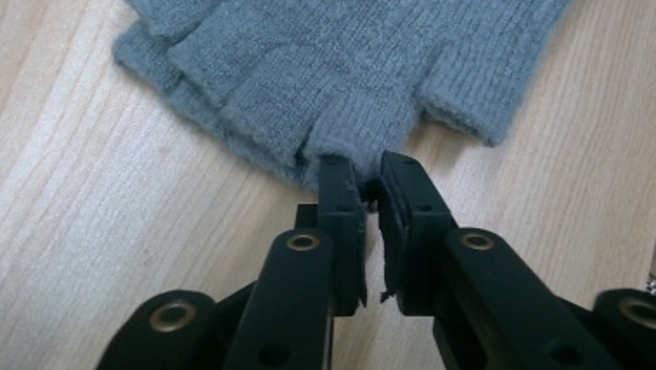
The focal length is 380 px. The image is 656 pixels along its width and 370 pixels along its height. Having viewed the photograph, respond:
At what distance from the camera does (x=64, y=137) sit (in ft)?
0.38

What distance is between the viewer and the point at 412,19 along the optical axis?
0.12 metres

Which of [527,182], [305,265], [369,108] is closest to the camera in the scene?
[305,265]

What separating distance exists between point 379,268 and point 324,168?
0.106 feet

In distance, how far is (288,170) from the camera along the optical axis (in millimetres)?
100

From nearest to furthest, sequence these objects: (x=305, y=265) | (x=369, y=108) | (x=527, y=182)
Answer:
(x=305, y=265) → (x=369, y=108) → (x=527, y=182)

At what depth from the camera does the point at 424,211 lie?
0.08 m

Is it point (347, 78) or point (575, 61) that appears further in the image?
point (575, 61)

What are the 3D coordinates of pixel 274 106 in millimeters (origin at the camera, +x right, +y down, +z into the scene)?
(-14, -21, 101)

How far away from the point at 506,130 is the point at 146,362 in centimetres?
9.7

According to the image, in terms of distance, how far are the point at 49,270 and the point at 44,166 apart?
1.19 inches

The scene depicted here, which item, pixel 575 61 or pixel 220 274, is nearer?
pixel 220 274

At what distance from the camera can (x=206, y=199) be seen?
115 millimetres

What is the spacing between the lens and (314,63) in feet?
0.35

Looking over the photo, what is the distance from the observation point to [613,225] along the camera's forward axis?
12.6 cm

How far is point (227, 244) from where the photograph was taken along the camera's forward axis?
0.370 feet

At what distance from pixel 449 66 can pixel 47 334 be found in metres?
0.14

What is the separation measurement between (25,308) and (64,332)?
0.01m

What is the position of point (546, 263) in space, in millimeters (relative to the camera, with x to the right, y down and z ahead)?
(72, 26, 121)

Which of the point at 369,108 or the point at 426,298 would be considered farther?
the point at 369,108

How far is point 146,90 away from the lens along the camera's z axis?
0.12m

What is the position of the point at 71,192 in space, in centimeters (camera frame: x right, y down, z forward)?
(-7.5, 0.2, 11.2)

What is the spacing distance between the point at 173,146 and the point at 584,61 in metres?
0.15
